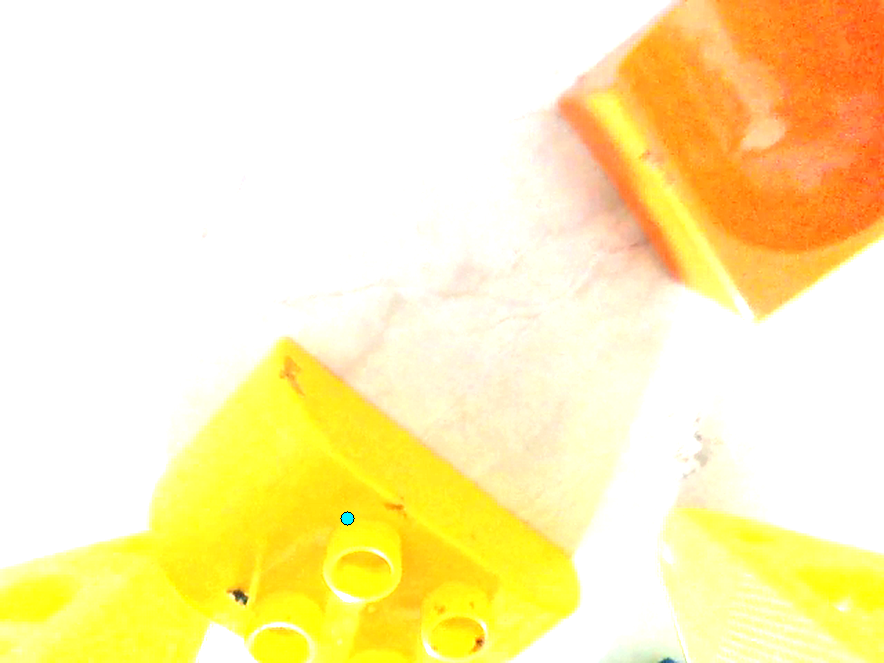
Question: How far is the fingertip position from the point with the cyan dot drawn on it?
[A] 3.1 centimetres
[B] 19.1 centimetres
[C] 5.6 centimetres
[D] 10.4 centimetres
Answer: [A]

